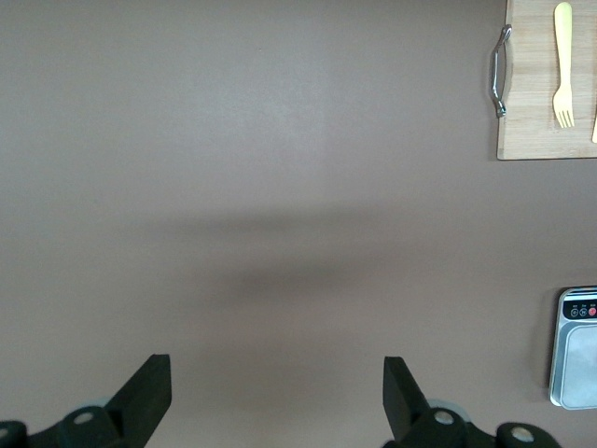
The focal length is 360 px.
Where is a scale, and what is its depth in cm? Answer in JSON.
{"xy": [573, 383], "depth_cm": 56.4}
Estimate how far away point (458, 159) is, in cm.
51.4
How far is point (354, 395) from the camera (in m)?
0.576
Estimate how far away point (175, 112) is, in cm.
47.5
